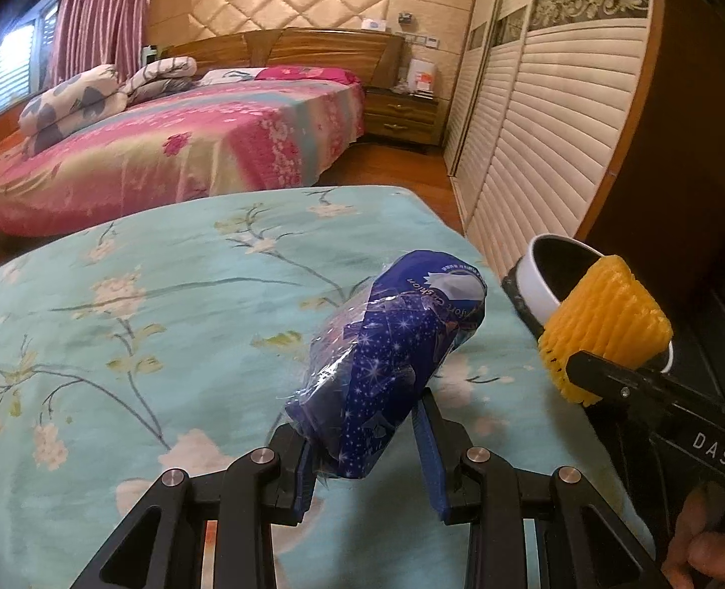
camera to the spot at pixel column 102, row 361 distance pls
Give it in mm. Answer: 170 millimetres
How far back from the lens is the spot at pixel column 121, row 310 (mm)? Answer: 206 millimetres
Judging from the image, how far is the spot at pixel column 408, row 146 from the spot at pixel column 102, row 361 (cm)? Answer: 192.1 centimetres
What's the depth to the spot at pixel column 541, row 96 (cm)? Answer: 59.4 centimetres
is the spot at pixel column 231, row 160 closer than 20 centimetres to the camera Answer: nope
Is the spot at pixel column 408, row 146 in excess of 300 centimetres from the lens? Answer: nope
